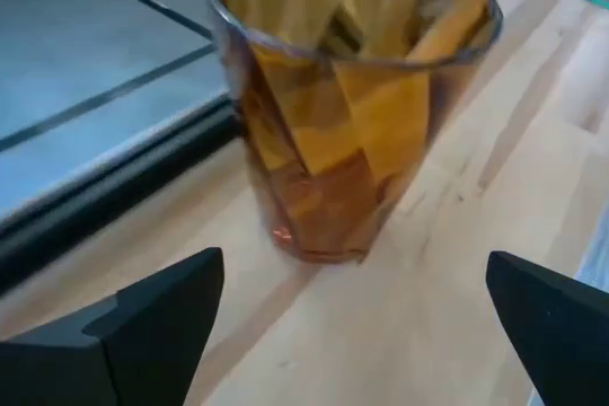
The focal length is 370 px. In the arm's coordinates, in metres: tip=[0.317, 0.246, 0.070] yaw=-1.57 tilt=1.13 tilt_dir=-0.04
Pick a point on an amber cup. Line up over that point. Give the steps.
Amber cup: pixel (351, 69)
Going straight down, the gripper lands at: (339, 362)
Error right in the image ≈ -0.009 m (as if seen from straight overhead; perspective puts the point's pixel right of the landing spot)
Error up in the image ≈ 0.024 m
Image right, in the arm's axes = (cos(yaw), sin(yaw)) = (cos(-1.57), sin(-1.57)) = (0.001, -1.000)
Image up, in the arm's axes = (-sin(yaw), cos(yaw)) = (1.000, 0.001)
Move = error right × image right + error up × image up = -0.009 × (0.001, -1.000) + 0.024 × (1.000, 0.001) = (0.024, 0.009) m
New position = tip + move = (0.317, 0.246) + (0.024, 0.009) = (0.341, 0.255) m
Distance to move = √(0.024² + 0.009²) = 0.026 m
Lined up before the move (within 0.02 m)? 0.026 ≥ 0.02, so no
